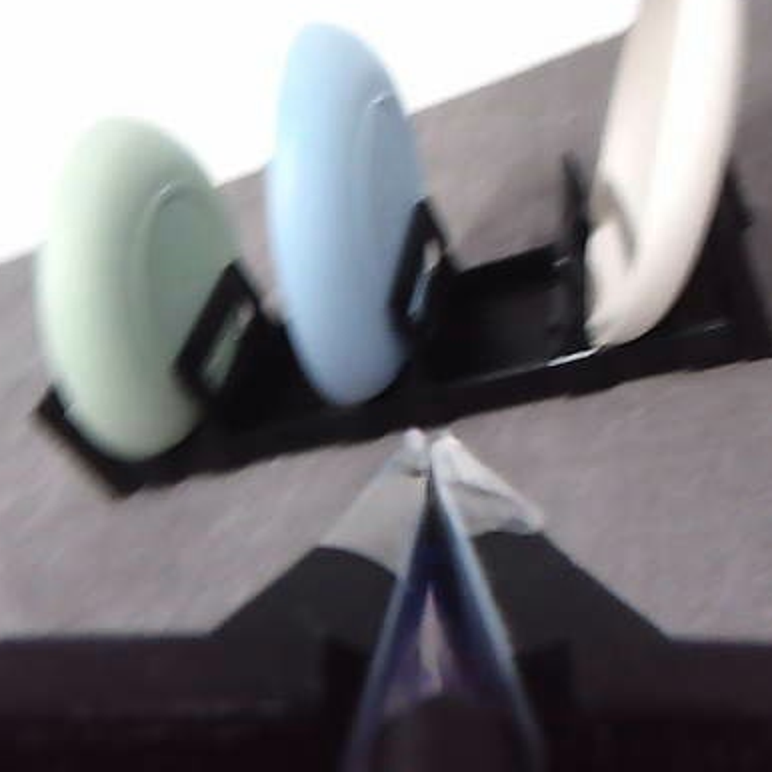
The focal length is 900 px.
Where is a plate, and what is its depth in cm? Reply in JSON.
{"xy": [139, 247], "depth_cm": 45.9}
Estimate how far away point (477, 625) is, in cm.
8.9
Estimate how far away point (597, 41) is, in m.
0.75
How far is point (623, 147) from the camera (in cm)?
47.5
